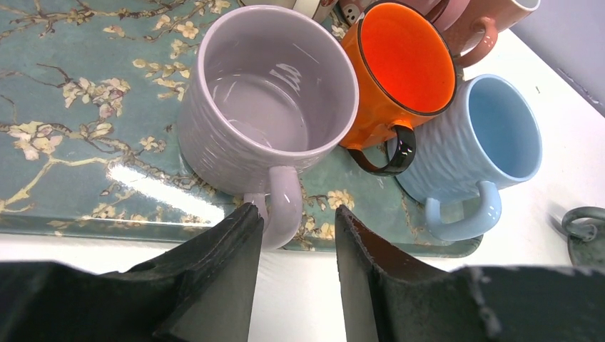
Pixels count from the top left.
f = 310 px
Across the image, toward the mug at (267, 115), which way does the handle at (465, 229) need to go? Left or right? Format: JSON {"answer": "left"}
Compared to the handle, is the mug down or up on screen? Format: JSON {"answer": "up"}
